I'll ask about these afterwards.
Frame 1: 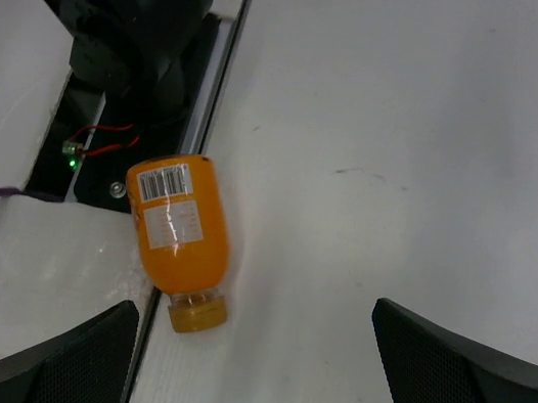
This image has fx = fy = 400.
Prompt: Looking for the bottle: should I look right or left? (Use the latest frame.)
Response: left

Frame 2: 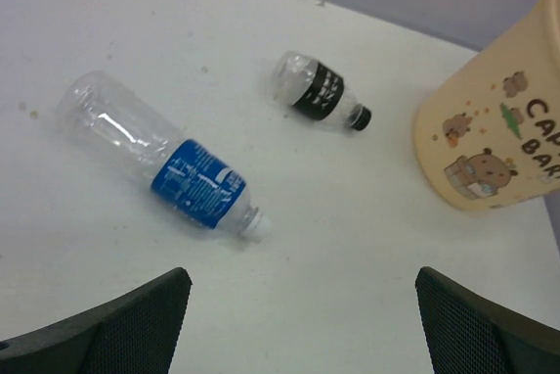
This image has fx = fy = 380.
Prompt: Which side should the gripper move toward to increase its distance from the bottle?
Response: right

